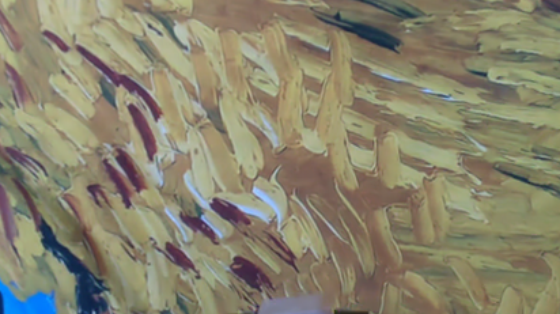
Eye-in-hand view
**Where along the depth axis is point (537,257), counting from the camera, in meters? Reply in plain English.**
Point (537,257) is at a depth of 0.347 m.

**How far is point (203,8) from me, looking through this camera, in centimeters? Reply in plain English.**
From the viewpoint of this photo, point (203,8) is 34.8 cm away.

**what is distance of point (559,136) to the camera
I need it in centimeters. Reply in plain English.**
Along the camera's viewing axis, point (559,136) is 34.3 cm out.

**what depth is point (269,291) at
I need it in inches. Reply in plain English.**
Point (269,291) sits 14.0 in from the camera.

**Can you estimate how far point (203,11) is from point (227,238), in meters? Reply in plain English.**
In the real scene, point (227,238) and point (203,11) are separated by 0.130 m, point to point.

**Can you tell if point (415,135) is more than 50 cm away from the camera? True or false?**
False.

